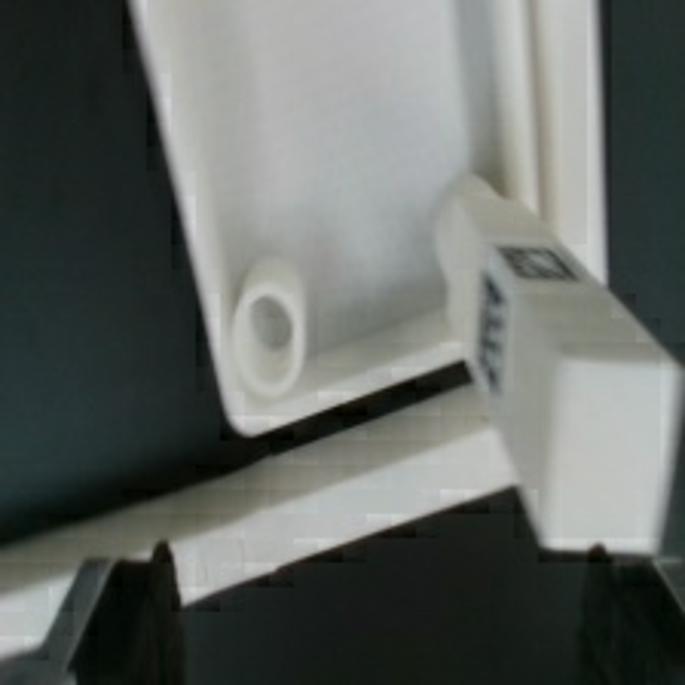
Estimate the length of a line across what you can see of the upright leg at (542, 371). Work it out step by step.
True size ~ 5.4 cm
Endpoints: (483, 396), (645, 331)
Size in the image = sqrt((645 - 483)**2 + (396 - 331)**2) = 175 px
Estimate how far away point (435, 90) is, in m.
0.229
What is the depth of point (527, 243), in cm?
17.5
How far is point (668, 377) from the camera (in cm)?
11.9
